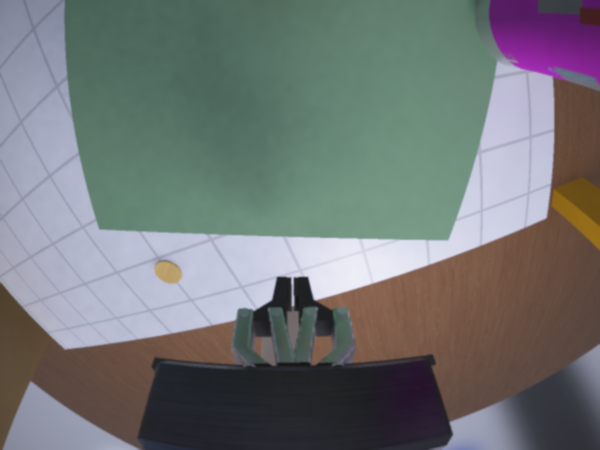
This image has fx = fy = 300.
Is the coin on the gripper's right or left side?
=> Left, I think.
how far do I still have to push forward to be even with the coin
(in millimeters)
=> 42 mm.
For this image, determine the depth of the spot at <367, 245>. (in millimeters)
=> The depth is 209 mm.
Is the spot at <394, 181> leftward or rightward of the gripper?
=> Hmm, right.
tcp to the spot at <394, 181> along the approach axis, how far
(in millimeters)
=> 46 mm from the fingertips.
Which way, and how far, should the hand shift sideways to be centered on the spot at <224, 169> (millimeters)?
=> Maybe 40 mm to the left.
side-to-side offset of the spot at <367, 245> from fingertips
(in millimeters)
=> 53 mm to the right, roughly.
